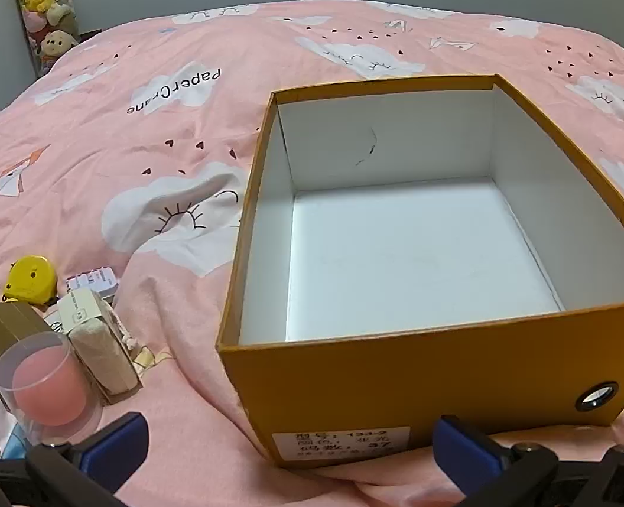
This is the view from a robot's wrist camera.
1. What's the distance from my viewpoint to pixel x=609, y=403?
7.7 inches
2. How far is pixel x=412, y=490 located from the empty orange box seen at x=448, y=352?
3.2 inches
3. distance pixel x=252, y=504 and pixel x=524, y=193
12.7 inches
